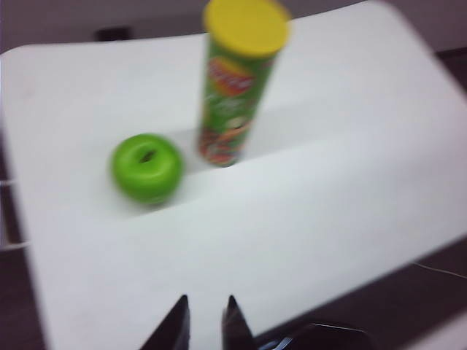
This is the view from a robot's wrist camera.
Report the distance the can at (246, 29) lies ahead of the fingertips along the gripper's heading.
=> 22.4 cm
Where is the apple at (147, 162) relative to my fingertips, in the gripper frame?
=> left: 9.2 cm / down: 7.9 cm / forward: 25.1 cm
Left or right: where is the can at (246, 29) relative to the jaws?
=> right
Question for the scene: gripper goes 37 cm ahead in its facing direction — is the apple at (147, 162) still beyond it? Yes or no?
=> no
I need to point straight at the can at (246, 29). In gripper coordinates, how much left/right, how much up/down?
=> right: 1.3 cm / up: 5.3 cm
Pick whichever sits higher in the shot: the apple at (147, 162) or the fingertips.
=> the apple at (147, 162)
